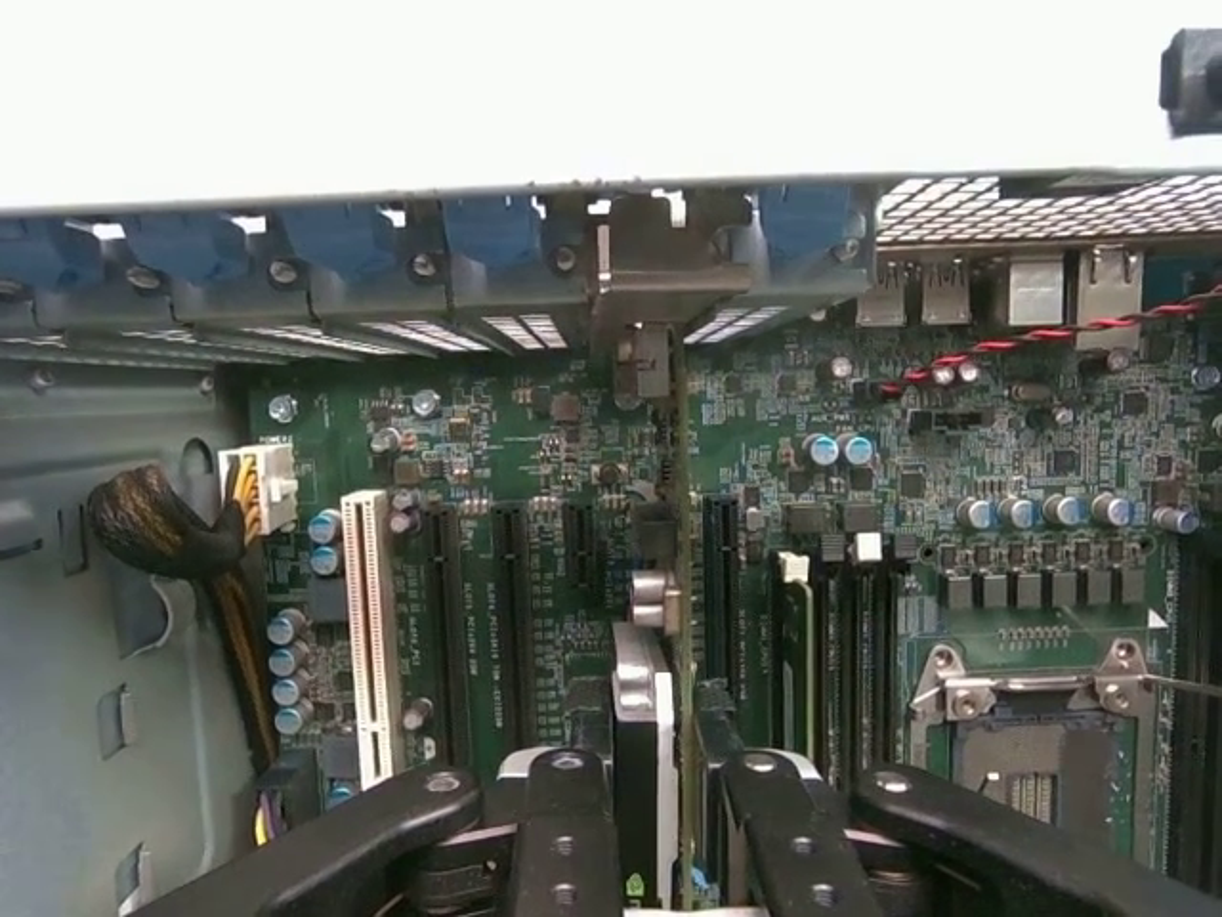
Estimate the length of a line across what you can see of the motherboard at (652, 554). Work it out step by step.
Real size ≈ 26.5 cm
Opposite edges: (294, 527), (1175, 594)
Size in the image = √((1175 − 294)² + (594 − 527)²) = 884 px
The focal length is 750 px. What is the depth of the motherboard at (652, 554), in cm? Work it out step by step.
Depth = focal length × real size ÷ size in the image = 750 × 26.5 ÷ 884 = 22.5 cm
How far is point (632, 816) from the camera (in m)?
0.134
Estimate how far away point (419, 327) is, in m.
0.134
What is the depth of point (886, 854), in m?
0.095
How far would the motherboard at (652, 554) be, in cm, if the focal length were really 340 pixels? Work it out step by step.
Depth = focal length × real size ÷ size in the image = 340 × 26.5 ÷ 884 = 10.2 cm
